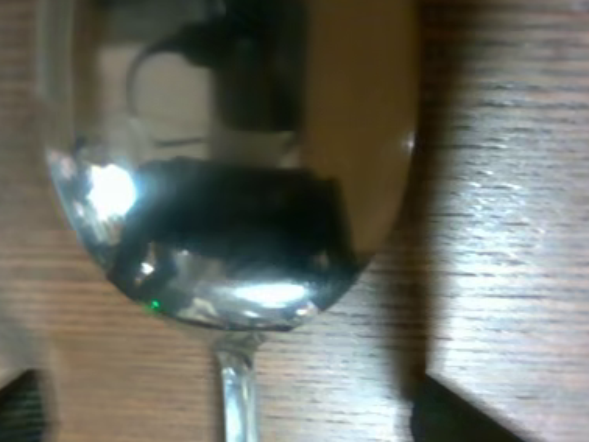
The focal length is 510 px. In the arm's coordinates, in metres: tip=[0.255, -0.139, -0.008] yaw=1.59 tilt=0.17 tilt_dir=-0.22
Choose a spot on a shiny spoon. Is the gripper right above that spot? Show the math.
Shiny spoon: at (228, 47)
Spot straight below the gripper: (221, 380)
Gap right in the picture: about 0.001 m
Gap up in the picture: about 0.066 m
Picture right, in the arm's axes = (cos(yaw), sin(yaw)) = (cos(1.59), sin(1.59)) = (-0.019, 1.000)
Picture up, in the arm's axes = (-sin(yaw), cos(yaw)) = (-1.000, -0.019)
Move = gap right * picture right + gap up * picture up = 0.001 * (-0.019, 1.000) + 0.066 * (-1.000, -0.019) = (-0.066, 0.000) m
New position = tip + move = (0.255, -0.139) + (-0.066, 0.000) = (0.189, -0.139) m
Distance to move = sqrt((-0.066)^2 + 0.000^2) = 0.066 m
Lined up (within 0.02 m)? 0.066 >= 0.02, so no
